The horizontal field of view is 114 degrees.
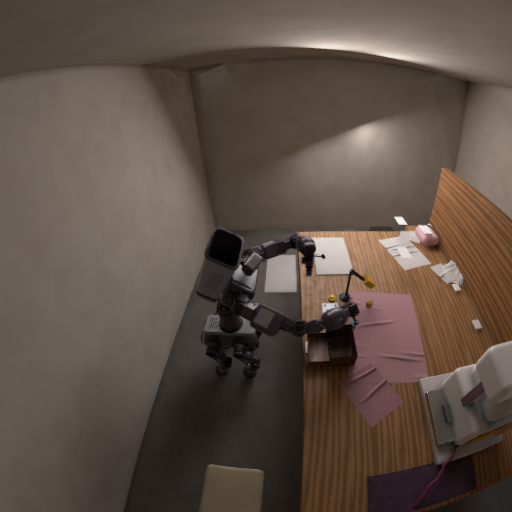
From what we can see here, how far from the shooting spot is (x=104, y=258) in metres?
1.590

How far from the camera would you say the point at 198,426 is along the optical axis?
187.3 cm

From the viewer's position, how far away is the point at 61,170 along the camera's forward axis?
1.136 metres

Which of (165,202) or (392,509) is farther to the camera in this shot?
(165,202)

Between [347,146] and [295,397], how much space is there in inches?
129.02

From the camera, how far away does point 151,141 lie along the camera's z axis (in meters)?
2.168

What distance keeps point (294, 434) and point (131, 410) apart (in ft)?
4.472

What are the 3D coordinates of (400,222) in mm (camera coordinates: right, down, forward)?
(1607, -373, 2546)

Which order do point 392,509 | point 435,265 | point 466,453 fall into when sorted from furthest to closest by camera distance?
point 435,265, point 466,453, point 392,509

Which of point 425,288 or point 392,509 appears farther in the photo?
point 425,288

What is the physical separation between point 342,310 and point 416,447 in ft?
3.235

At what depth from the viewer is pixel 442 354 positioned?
1431mm

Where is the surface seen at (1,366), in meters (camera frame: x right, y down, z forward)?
(-1.165, 0.506, 0.686)

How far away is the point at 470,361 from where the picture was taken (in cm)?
131.7

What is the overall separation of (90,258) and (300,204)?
127.26 inches

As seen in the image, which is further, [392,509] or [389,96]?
[389,96]

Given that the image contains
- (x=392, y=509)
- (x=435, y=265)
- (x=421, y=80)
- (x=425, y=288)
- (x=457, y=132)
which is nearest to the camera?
(x=392, y=509)

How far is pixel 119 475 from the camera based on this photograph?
1297 millimetres

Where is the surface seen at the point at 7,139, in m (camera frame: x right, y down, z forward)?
(-1.176, -0.551, 0.722)

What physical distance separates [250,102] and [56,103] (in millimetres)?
2679

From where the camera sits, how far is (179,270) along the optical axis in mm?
2909

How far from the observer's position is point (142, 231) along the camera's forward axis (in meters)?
2.109

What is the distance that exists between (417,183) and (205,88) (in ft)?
11.645
